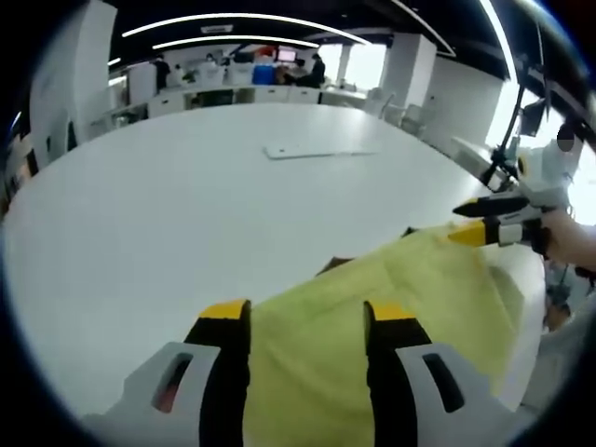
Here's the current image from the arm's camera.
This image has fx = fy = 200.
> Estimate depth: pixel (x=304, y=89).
around 1.97 meters
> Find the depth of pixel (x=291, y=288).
around 0.16 meters
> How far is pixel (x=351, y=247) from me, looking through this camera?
around 0.21 meters
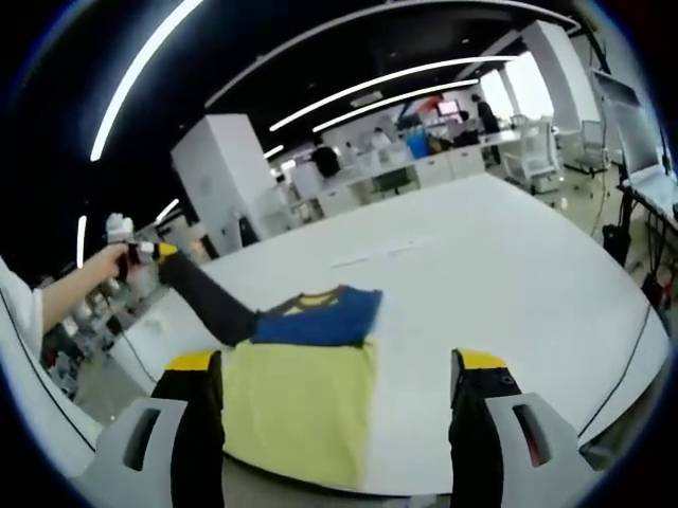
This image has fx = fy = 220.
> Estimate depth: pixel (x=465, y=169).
around 2.00 meters
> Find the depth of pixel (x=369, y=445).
around 0.20 meters
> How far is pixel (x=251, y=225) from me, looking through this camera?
around 3.02 meters
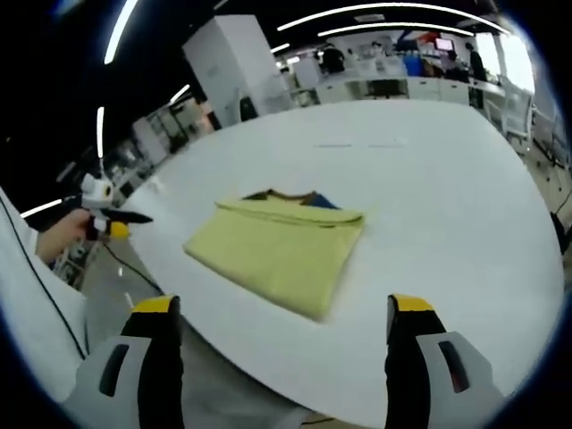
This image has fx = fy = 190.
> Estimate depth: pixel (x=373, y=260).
around 0.24 meters
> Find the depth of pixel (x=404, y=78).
around 1.37 meters
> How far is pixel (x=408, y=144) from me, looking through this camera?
around 0.41 meters
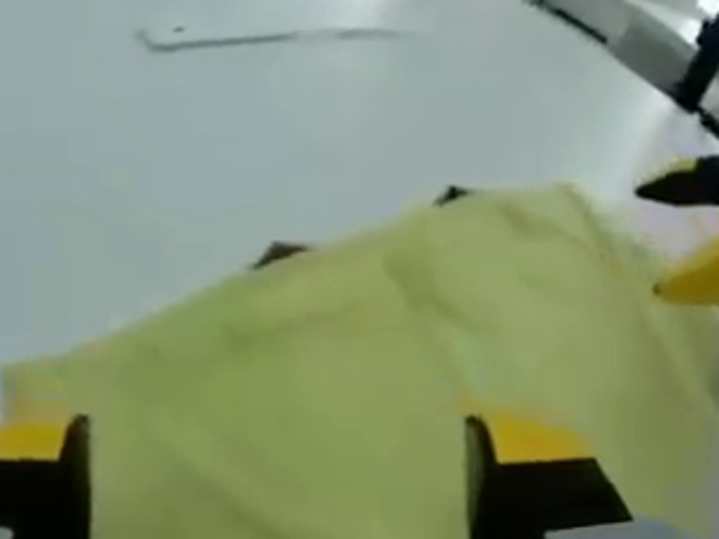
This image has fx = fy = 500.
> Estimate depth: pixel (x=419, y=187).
around 0.30 meters
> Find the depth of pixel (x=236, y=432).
around 0.16 meters
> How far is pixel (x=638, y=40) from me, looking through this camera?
around 1.81 meters
